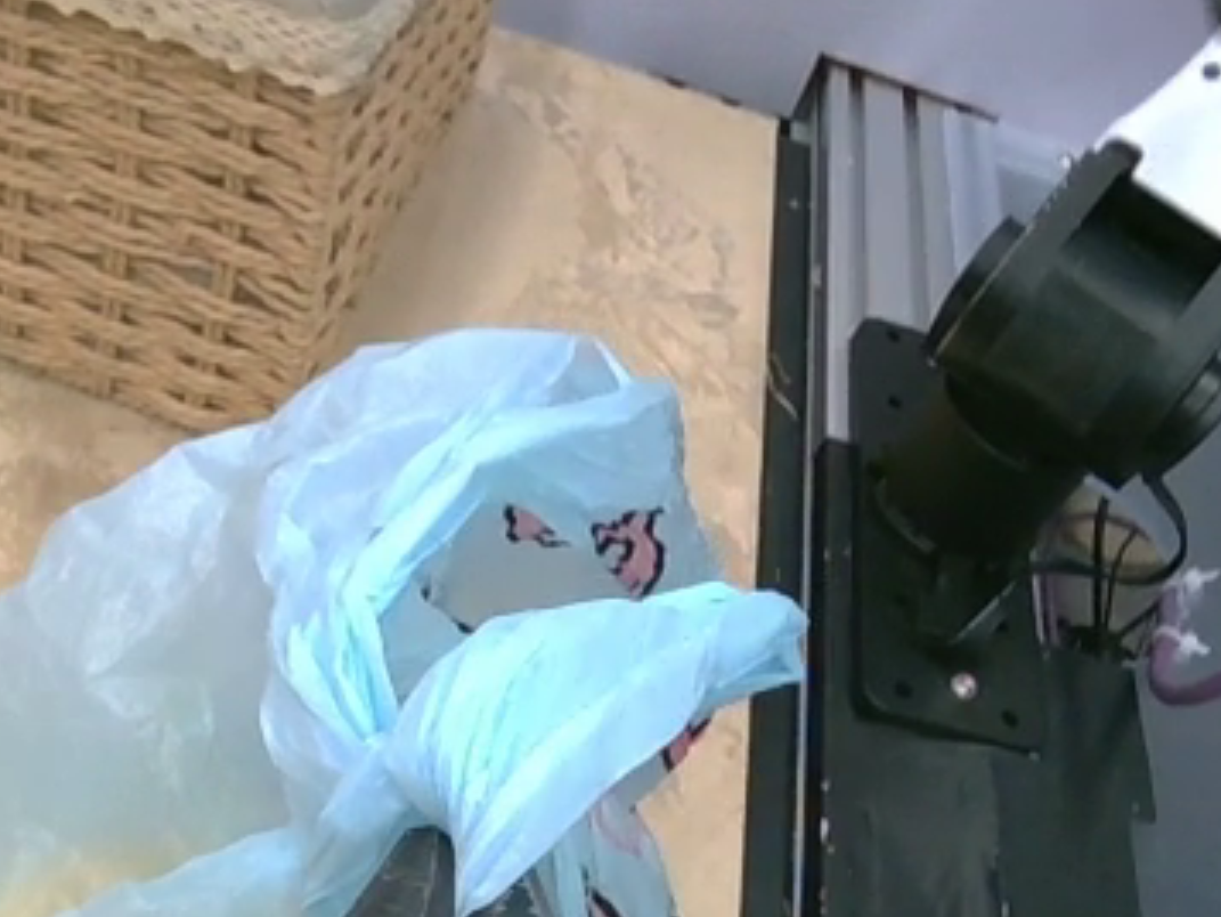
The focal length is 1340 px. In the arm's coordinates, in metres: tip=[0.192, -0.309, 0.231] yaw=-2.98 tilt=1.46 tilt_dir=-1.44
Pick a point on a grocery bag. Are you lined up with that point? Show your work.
Grocery bag: at (145, 709)
Spot straight below the gripper: (468, 867)
Gap right in the image: about -0.051 m
Gap up in the image: about 0.093 m
Image right, in the arm's axes = (cos(yaw), sin(yaw)) = (cos(-2.98), sin(-2.98)) = (-0.987, -0.161)
Image up, in the arm's axes = (-sin(yaw), cos(yaw)) = (0.161, -0.987)
Move = gap right * image right + gap up * image up = -0.051 * (-0.987, -0.161) + 0.093 * (0.161, -0.987) = (0.065, -0.084) m
Goal = tip + move = (0.192, -0.309) + (0.065, -0.084) = (0.257, -0.393) m
Distance to move = sqrt(0.065^2 + (-0.084)^2) = 0.106 m
Lined up (within 0.02 m)? 0.106 >= 0.02, so no
